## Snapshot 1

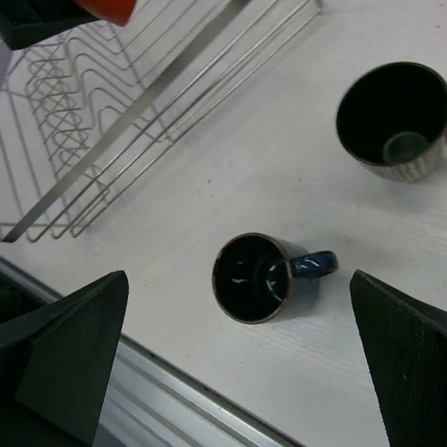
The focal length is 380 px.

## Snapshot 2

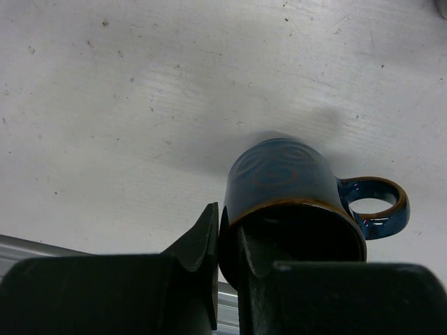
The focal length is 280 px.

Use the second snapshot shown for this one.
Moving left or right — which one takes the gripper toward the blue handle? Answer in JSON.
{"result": "right"}
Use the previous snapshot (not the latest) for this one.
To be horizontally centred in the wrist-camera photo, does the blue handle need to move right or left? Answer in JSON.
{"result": "left"}
